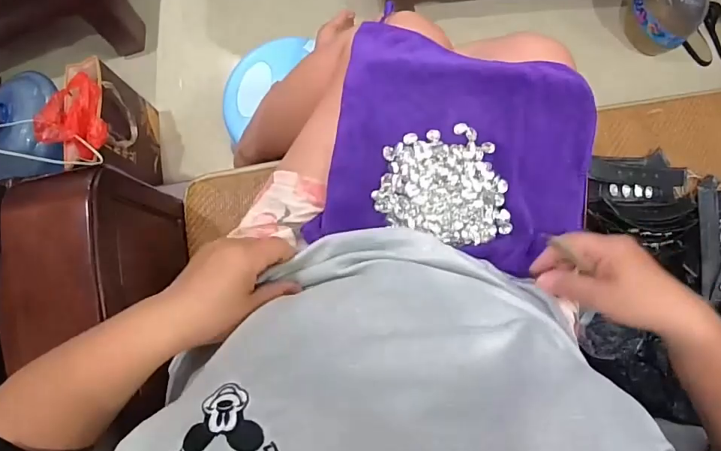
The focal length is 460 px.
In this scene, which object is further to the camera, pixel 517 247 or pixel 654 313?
pixel 517 247

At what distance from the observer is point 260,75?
862 millimetres

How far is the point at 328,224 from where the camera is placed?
1.356 feet

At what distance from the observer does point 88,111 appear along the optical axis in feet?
2.410

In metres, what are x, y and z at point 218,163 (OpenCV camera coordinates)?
(-0.358, -0.148, 1.118)

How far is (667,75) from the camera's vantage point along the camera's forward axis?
102.8cm

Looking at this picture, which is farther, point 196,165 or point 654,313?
point 196,165

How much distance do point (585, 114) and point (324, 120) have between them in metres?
0.271

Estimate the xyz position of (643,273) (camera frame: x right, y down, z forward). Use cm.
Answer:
(21.8, 4.4, 31.2)

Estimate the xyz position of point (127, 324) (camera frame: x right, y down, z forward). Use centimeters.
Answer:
(-16.9, 7.6, 29.9)

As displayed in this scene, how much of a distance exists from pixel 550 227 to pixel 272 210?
0.278m

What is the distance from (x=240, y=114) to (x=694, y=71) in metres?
1.240

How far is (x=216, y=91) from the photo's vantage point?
1121 mm

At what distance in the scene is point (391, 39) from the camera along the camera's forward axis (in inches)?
16.86

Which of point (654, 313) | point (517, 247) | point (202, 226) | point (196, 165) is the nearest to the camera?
point (654, 313)

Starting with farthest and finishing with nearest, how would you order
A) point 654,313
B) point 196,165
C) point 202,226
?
point 196,165
point 202,226
point 654,313

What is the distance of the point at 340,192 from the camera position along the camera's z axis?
16.52 inches

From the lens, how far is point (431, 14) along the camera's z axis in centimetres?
112.8

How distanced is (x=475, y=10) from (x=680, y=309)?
42.34 inches

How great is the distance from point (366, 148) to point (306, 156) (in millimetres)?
64

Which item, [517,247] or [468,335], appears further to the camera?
[517,247]

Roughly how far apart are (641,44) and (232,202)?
1157 mm

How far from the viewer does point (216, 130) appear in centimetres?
111.6
